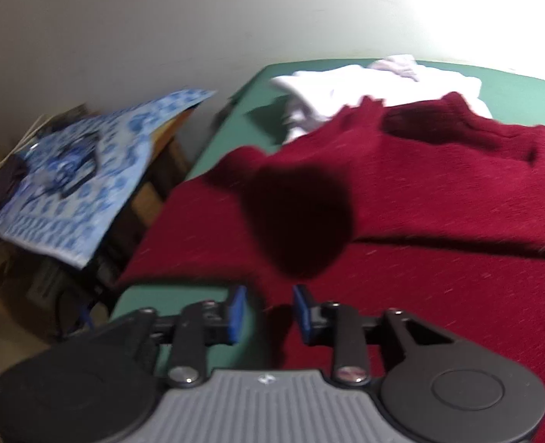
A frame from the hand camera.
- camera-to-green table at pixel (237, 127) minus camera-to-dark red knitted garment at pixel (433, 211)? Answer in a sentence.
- The green table at pixel (237, 127) is farther from the camera than the dark red knitted garment at pixel (433, 211) by 173 mm.
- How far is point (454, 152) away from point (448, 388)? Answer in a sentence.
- From point (454, 152) to point (448, 388) it is 243 mm.
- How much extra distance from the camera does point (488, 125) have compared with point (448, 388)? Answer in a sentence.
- Point (488, 125) is more remote from the camera than point (448, 388) by 176 mm.
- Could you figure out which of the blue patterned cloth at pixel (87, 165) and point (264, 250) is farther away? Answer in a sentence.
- Of the two, the blue patterned cloth at pixel (87, 165) and point (264, 250), the farther is the blue patterned cloth at pixel (87, 165).
